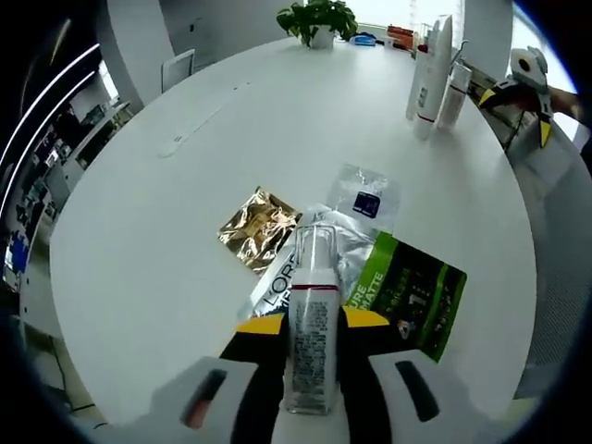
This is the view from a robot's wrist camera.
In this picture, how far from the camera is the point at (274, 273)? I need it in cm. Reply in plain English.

14.7cm or so.

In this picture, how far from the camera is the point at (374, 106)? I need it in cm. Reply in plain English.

27.1cm or so.

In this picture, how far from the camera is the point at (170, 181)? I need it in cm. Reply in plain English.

22.0cm or so.

